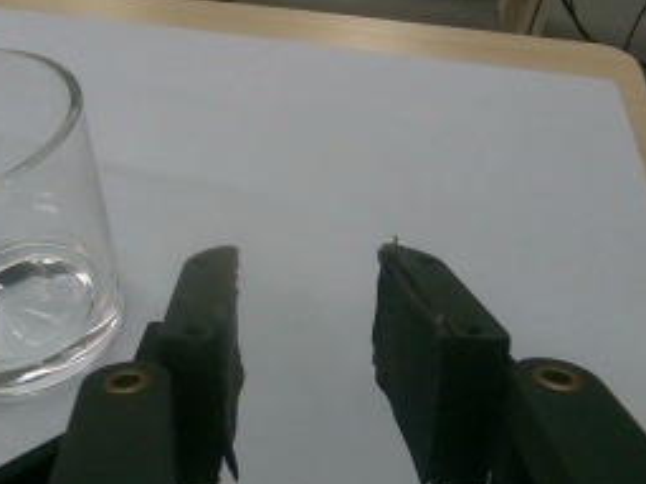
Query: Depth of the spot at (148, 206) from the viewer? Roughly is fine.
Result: 23 centimetres
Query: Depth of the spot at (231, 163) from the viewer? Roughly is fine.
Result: 26 centimetres
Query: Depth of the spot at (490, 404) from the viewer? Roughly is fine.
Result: 8 centimetres
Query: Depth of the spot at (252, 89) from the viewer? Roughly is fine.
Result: 30 centimetres
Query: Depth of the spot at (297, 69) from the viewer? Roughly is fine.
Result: 32 centimetres
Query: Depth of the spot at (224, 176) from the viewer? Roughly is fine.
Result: 25 centimetres
